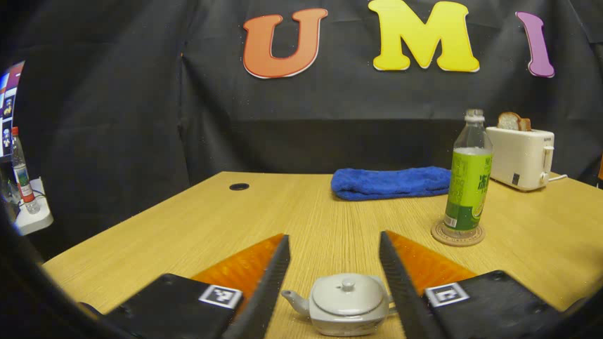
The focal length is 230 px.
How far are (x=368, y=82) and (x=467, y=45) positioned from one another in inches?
14.03

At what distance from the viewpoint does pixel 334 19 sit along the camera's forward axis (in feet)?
1.802

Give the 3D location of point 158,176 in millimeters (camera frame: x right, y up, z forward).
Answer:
(-518, -44, 693)

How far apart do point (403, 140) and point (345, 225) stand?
36.2 cm

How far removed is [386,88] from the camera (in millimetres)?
549

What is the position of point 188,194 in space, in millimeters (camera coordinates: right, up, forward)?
(-282, -77, 509)

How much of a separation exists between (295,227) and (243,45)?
688mm

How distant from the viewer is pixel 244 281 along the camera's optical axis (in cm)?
9.1

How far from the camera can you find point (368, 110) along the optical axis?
574 mm

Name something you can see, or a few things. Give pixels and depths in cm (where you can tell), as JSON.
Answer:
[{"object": "folded blue towel", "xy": [391, 182], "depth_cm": 47.4}, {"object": "round coaster", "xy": [458, 234], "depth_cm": 24.6}, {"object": "table", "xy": [186, 238], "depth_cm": 30.5}, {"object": "white toaster", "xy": [521, 156], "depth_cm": 31.3}, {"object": "clear water bottle", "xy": [469, 182]}, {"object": "small white teapot", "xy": [344, 305], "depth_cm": 10.7}]

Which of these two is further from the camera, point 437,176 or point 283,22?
point 283,22

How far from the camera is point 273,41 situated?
623mm

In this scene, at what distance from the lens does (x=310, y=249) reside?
0.948ft

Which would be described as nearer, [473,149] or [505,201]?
[473,149]

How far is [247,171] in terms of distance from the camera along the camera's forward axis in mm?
760

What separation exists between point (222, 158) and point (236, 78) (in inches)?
12.56

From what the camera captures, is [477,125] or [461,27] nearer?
[477,125]

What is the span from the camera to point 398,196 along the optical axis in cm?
43.4
